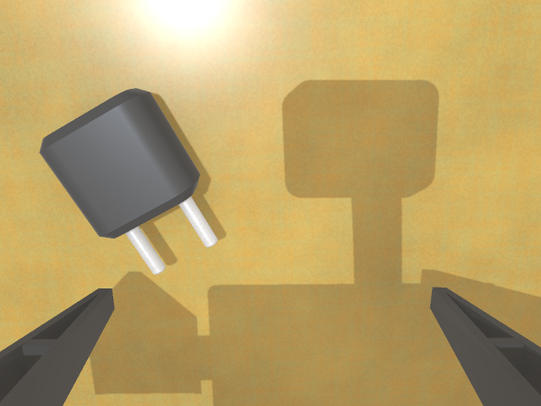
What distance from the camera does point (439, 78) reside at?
0.436ft

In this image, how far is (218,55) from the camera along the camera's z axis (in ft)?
0.43

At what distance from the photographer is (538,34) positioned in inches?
5.10

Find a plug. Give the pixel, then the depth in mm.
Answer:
[126,170], 118 mm

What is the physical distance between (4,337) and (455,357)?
0.16 meters

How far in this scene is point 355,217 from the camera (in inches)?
5.74

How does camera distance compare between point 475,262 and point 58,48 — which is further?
point 475,262

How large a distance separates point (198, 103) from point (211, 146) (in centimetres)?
1.4

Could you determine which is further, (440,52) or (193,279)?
(193,279)

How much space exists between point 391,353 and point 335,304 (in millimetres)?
30

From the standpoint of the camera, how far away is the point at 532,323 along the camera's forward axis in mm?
159

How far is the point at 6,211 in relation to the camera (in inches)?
5.65

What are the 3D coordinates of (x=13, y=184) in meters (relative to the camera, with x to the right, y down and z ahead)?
(-0.082, -0.006, 0.141)

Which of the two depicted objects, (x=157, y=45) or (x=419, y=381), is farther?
(x=419, y=381)

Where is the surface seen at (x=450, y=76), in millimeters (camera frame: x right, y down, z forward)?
(54, -38, 133)

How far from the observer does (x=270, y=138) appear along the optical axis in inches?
5.42

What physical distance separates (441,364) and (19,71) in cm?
17.2

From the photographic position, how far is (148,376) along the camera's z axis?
0.16 m
